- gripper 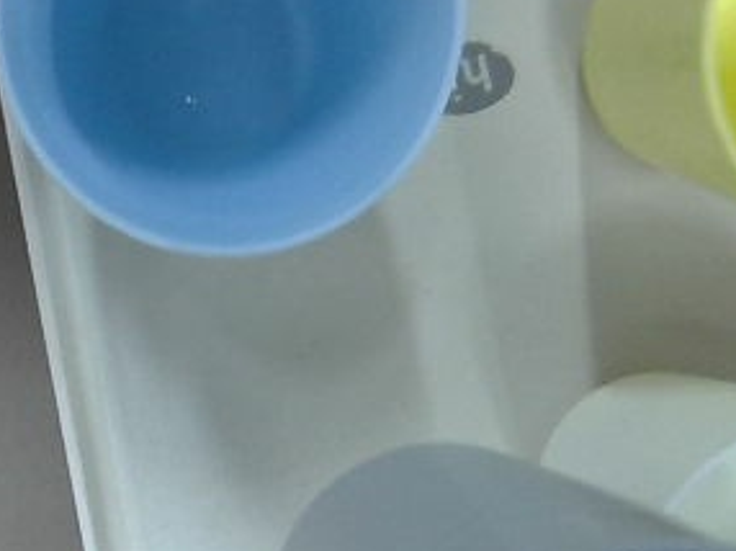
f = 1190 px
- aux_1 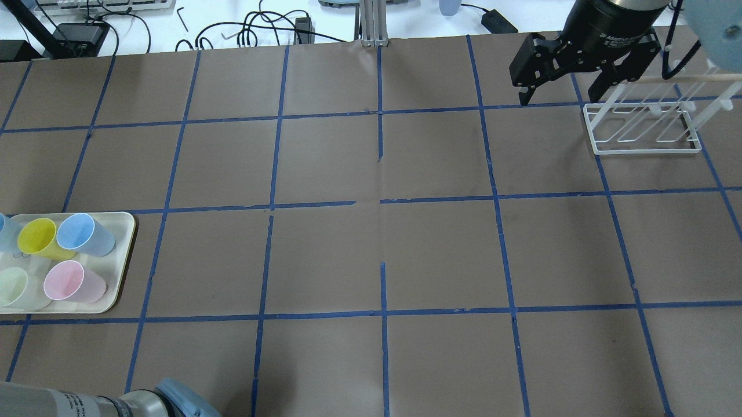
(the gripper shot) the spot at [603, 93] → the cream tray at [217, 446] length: 12.8cm.
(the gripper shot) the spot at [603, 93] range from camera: 29.6cm.
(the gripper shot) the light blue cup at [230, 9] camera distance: 28.7cm.
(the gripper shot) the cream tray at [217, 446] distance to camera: 30.7cm.
